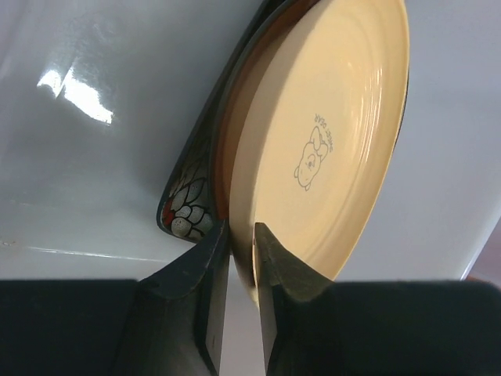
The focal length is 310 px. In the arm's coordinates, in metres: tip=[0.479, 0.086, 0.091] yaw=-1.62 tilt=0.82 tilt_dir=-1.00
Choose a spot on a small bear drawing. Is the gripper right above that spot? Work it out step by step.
Small bear drawing: at (315, 150)
Where the gripper would land: (191, 196)
Gap right in the picture ≈ 0.065 m
Gap up in the picture ≈ 0.024 m
Picture right, in the arm's axes = (cos(yaw), sin(yaw)) = (cos(-1.62), sin(-1.62)) = (-0.049, -0.999)
Picture up, in the arm's axes = (-sin(yaw), cos(yaw)) = (0.999, -0.049)
Move = gap right × picture right + gap up × picture up = 0.065 × (-0.049, -0.999) + 0.024 × (0.999, -0.049) = (0.021, -0.066) m
Goal = tip + move = (0.479, 0.086) + (0.021, -0.066) = (0.500, 0.020) m
Length of the move = √(0.021² + (-0.066)²) = 0.069 m
Lined up (within 0.02 m)? 0.069 ≥ 0.02, so no
